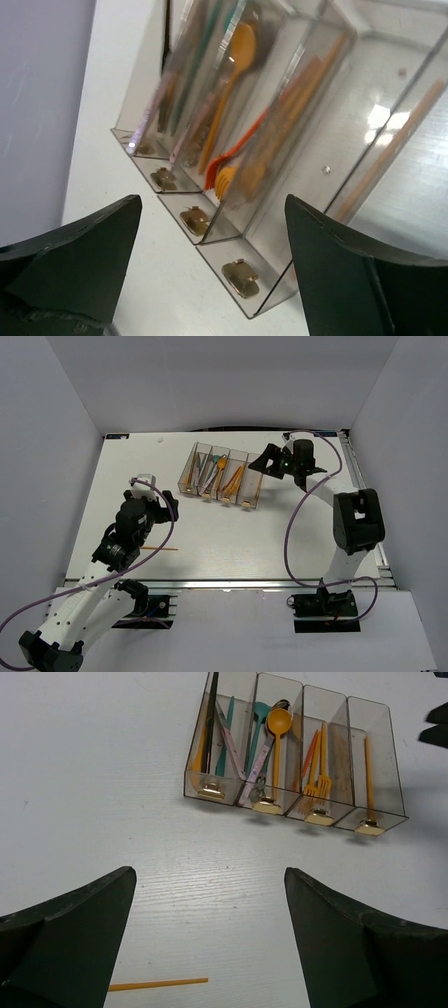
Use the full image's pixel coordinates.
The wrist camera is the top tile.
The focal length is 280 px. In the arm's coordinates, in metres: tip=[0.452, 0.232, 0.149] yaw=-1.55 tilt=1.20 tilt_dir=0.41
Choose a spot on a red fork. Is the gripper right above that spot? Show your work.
Red fork: pixel (235, 149)
Where the gripper would land: (317, 207)
Offset right in the image ~ -0.088 m
Offset up in the image ~ 0.063 m
Image right, in the arm's axes = (cos(yaw), sin(yaw)) = (cos(-1.55), sin(-1.55)) = (0.021, -1.000)
Image up, in the arm's axes = (-sin(yaw), cos(yaw)) = (1.000, 0.021)
Move = offset right * image right + offset up * image up = -0.088 * (0.021, -1.000) + 0.063 * (1.000, 0.021) = (0.061, 0.089) m
Target = tip + move = (0.452, 0.232) + (0.061, 0.089) = (0.513, 0.321) m
Length of the move = sqrt(0.061**2 + 0.089**2) = 0.108 m
Lined up (within 0.02 m)? 0.108 >= 0.02, so no
